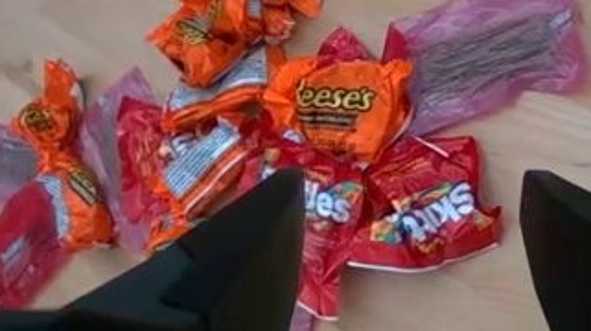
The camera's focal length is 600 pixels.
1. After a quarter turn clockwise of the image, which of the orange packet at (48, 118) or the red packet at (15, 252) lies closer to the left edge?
the red packet
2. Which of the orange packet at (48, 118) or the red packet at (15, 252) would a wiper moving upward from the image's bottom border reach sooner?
the red packet
